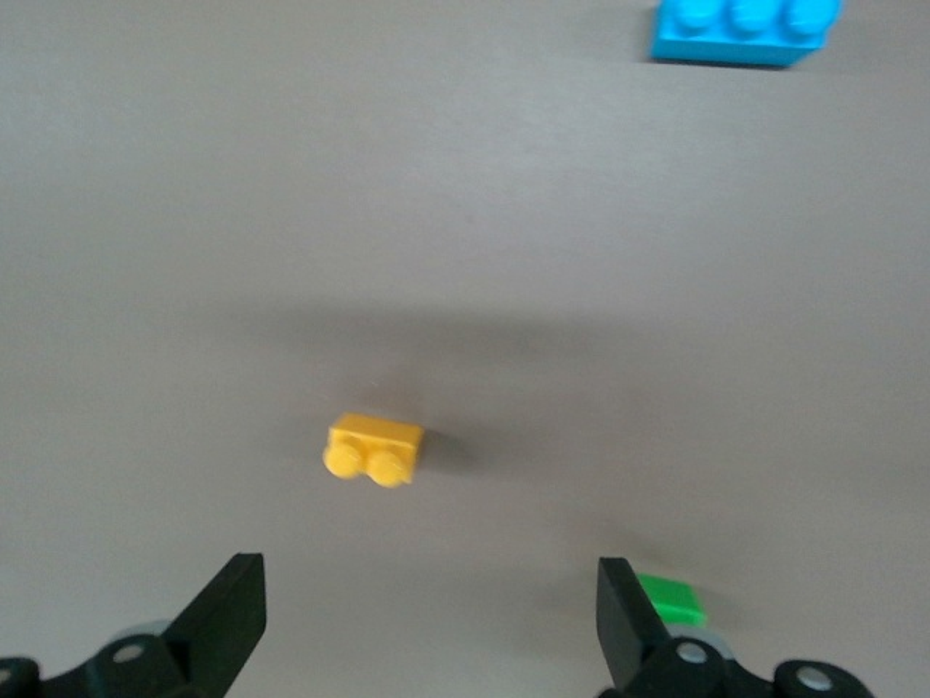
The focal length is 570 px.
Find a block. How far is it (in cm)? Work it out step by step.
Location: (747, 32)
Edge pixels: (656, 33), (827, 33)
Apparent span = 827 - 656 = 171 px
Real span: about 9.7 cm
Depth = focal length * real span / apparent span = 570 * 9.7 / 171 = 32.3 cm
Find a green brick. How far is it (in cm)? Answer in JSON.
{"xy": [676, 604], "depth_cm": 43.3}
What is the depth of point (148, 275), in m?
0.428
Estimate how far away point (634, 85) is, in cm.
37.4
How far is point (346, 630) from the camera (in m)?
0.494
